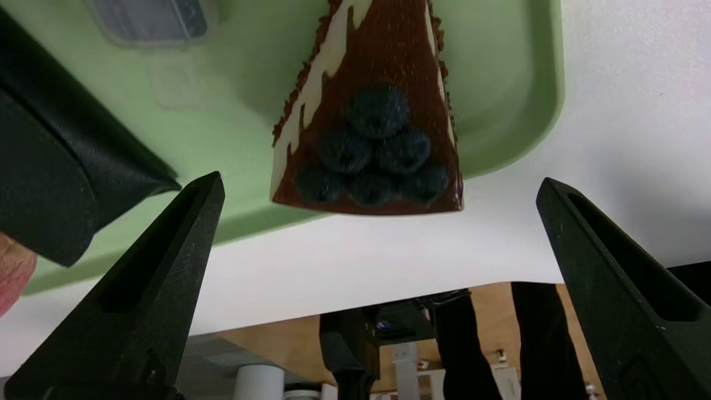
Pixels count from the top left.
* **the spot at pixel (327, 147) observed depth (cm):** 12
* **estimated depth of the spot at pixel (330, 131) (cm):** 12
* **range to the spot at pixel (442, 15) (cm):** 14
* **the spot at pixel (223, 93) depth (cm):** 16
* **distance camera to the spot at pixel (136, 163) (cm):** 17
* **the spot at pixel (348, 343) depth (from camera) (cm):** 41
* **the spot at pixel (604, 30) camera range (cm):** 14
